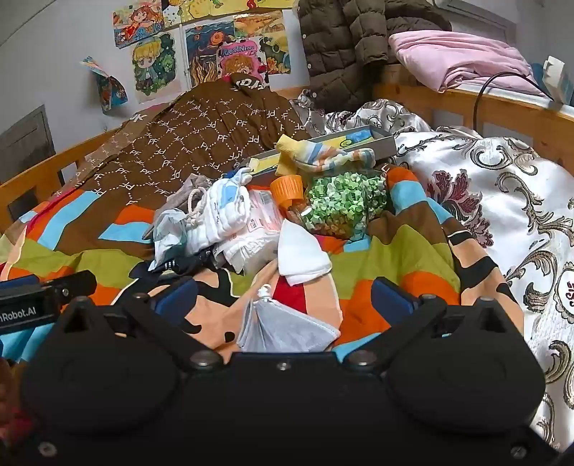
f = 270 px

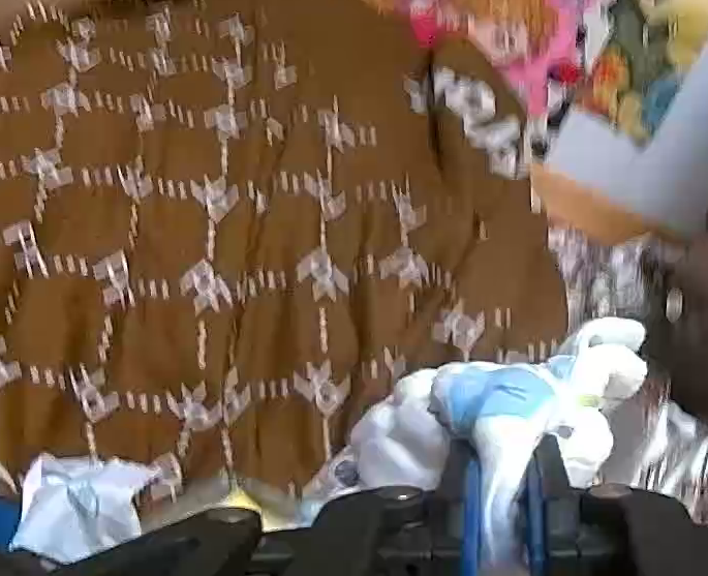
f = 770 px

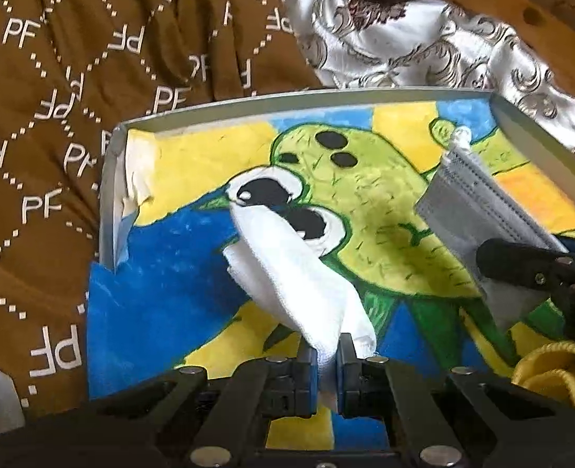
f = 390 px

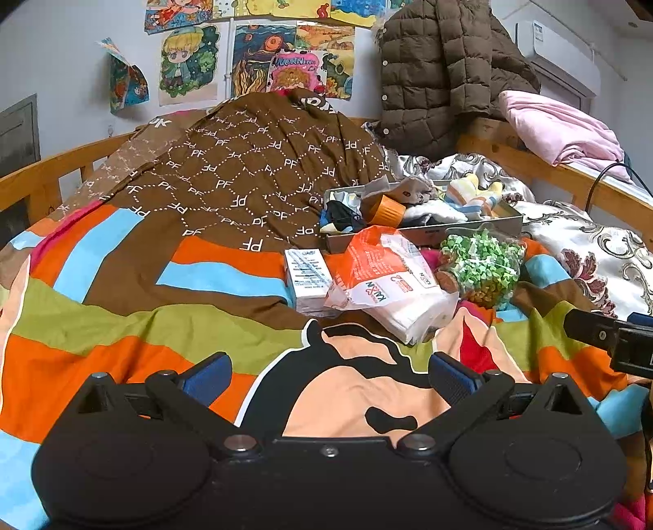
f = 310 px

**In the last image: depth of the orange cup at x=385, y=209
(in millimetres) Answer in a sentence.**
Looking through the camera, the orange cup at x=385, y=209 is about 451 mm away.

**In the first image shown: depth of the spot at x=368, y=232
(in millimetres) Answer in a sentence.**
The range from the camera to the spot at x=368, y=232 is 397 mm.

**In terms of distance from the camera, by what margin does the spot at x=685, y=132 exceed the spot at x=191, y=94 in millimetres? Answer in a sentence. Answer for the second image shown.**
Measured from the camera, the spot at x=685, y=132 sits behind the spot at x=191, y=94 by 373 mm.

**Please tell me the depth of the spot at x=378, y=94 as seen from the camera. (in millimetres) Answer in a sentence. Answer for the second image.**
The camera is separated from the spot at x=378, y=94 by 633 mm.

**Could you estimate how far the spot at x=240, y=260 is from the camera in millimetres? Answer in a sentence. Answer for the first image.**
The camera is separated from the spot at x=240, y=260 by 359 mm.

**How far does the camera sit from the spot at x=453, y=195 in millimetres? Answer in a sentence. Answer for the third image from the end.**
Looking through the camera, the spot at x=453, y=195 is about 573 mm away.

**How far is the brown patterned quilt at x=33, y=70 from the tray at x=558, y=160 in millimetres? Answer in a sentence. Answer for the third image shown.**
Taking depth into account, the brown patterned quilt at x=33, y=70 and the tray at x=558, y=160 are 459 mm apart.

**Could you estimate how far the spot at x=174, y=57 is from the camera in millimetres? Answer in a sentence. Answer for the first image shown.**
Seen from the camera, the spot at x=174, y=57 lies at a depth of 1141 mm.

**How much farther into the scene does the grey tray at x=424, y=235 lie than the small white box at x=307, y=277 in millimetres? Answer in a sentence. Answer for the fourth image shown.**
The distance from the camera to the grey tray at x=424, y=235 minus the distance to the small white box at x=307, y=277 comes out to 88 mm.

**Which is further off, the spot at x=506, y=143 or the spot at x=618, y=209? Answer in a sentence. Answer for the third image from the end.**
Between the spot at x=506, y=143 and the spot at x=618, y=209, the one lying at greater depth is the spot at x=618, y=209.

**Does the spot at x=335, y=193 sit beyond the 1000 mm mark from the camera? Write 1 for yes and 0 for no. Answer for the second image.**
0

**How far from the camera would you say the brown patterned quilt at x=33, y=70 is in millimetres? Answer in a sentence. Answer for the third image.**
The camera's distance to the brown patterned quilt at x=33, y=70 comes out to 254 mm.

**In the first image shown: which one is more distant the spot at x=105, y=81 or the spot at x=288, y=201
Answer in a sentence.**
Seen from the camera, of the spot at x=105, y=81 and the spot at x=288, y=201 the further one is the spot at x=105, y=81.

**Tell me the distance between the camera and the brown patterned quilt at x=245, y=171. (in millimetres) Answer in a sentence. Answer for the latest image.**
The distance between the lens and the brown patterned quilt at x=245, y=171 is 637 mm.

